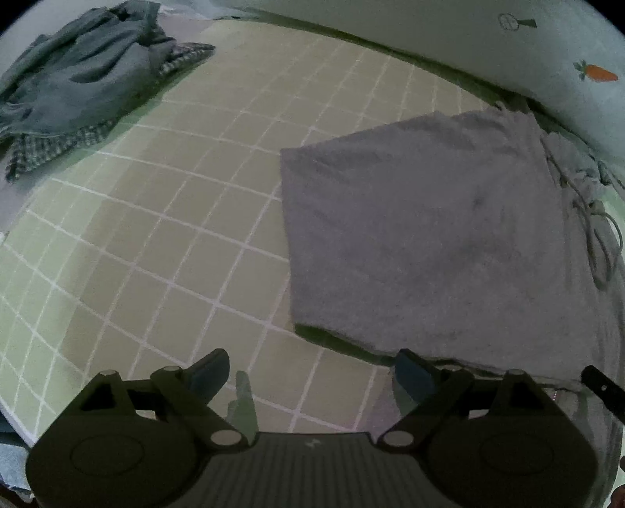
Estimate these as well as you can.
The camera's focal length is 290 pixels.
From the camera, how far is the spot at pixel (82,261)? 191mm
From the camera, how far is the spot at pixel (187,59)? 274mm
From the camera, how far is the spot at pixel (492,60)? 258mm
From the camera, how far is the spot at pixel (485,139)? 263mm
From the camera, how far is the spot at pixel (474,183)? 249mm
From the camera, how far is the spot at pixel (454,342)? 185mm
